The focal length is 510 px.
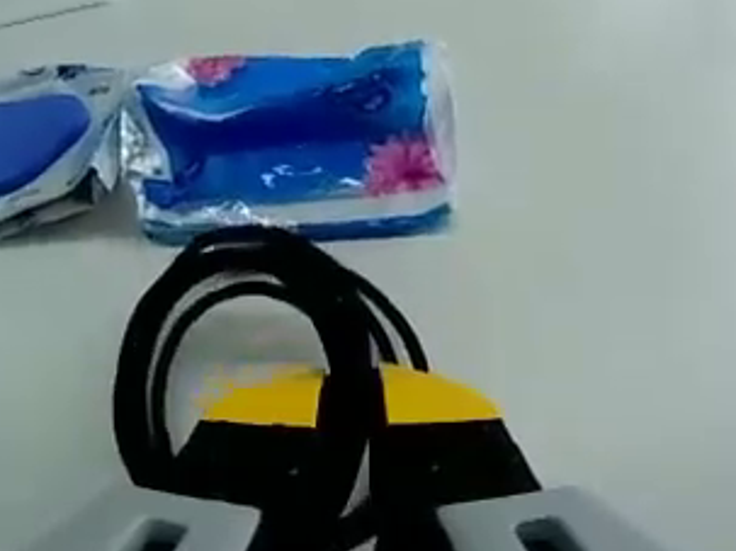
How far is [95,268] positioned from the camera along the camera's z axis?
0.664ft

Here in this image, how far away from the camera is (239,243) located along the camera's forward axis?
153 millimetres

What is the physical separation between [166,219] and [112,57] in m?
0.17

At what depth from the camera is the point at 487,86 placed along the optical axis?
0.781 feet

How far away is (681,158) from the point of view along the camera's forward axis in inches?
7.99

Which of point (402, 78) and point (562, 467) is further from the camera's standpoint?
point (402, 78)

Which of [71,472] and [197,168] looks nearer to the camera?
[71,472]

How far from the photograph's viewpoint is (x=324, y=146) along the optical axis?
0.21m

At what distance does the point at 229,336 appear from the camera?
7.19 inches

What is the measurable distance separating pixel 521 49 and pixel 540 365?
0.18 metres

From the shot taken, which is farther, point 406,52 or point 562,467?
point 406,52

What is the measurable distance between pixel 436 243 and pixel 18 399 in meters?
0.18

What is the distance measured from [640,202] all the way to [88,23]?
0.39 m

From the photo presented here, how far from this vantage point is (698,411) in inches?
5.85

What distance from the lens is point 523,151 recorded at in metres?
0.21

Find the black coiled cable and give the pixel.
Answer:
(239, 348)

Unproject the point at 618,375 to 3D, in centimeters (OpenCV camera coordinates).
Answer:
(8.5, 3.9, 16.1)

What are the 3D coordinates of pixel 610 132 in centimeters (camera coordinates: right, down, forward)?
(11.5, -6.1, 21.5)
